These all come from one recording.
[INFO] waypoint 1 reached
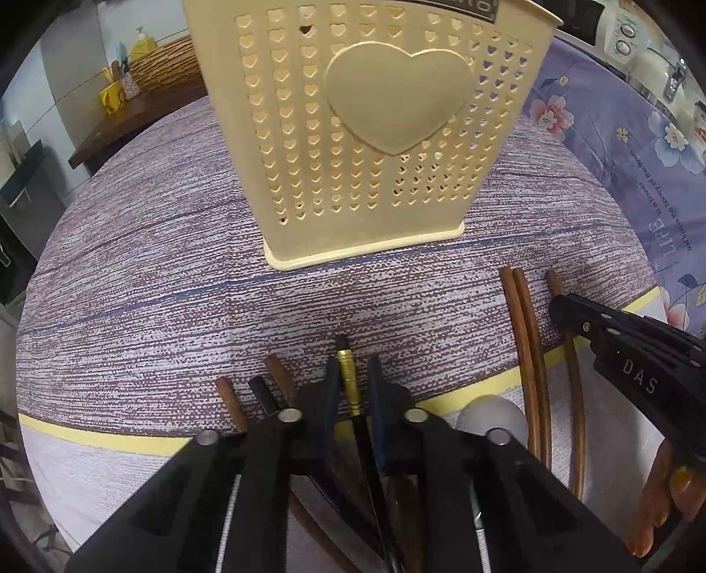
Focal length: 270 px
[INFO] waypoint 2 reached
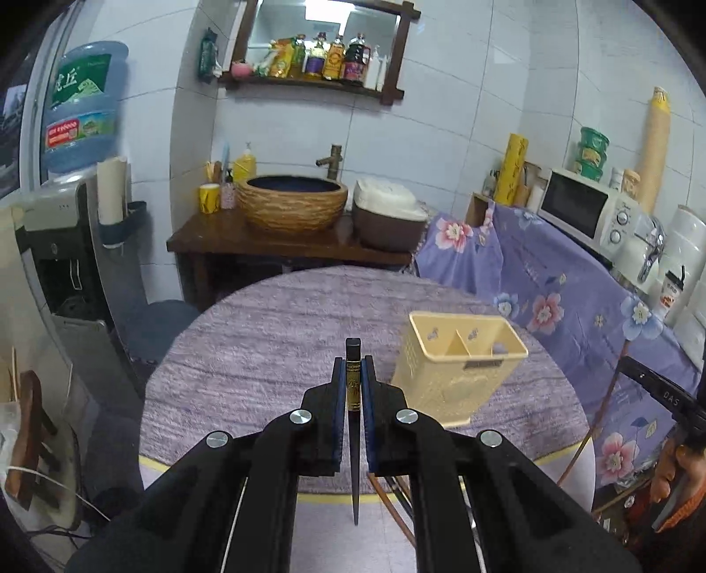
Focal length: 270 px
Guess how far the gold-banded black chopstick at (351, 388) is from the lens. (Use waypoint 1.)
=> 11.7 cm
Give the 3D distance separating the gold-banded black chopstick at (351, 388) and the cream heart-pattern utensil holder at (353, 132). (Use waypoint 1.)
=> 10.6 cm
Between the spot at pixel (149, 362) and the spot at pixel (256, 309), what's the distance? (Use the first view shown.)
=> 7.7 cm
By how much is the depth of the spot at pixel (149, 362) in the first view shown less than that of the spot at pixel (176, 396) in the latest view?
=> 17.3 cm
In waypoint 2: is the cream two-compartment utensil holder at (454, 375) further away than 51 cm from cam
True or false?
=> false
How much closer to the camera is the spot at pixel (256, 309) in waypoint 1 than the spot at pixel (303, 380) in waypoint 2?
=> 23.3 cm
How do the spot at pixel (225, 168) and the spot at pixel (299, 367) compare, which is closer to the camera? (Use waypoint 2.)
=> the spot at pixel (299, 367)
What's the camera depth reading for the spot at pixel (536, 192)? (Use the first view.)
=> 20.4 cm
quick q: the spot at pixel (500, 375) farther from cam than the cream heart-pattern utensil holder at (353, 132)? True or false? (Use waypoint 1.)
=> true
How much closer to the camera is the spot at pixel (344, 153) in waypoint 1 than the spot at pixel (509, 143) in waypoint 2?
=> 84.6 cm
